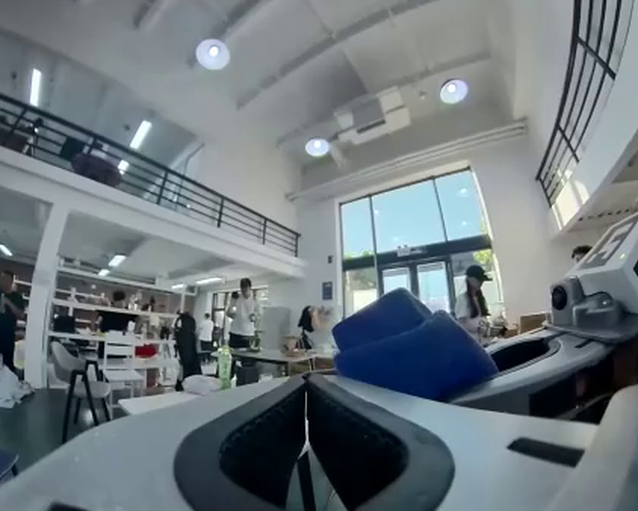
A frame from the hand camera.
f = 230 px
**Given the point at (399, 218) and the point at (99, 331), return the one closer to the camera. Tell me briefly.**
The point at (99, 331) is the nearer one.

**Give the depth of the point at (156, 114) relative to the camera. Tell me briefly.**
The depth is 4.11 m.

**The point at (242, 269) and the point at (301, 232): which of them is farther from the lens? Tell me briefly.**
I think the point at (301, 232).

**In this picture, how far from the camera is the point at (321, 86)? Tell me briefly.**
4.54 m.

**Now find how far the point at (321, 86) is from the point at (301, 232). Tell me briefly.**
I get 3.74 m.

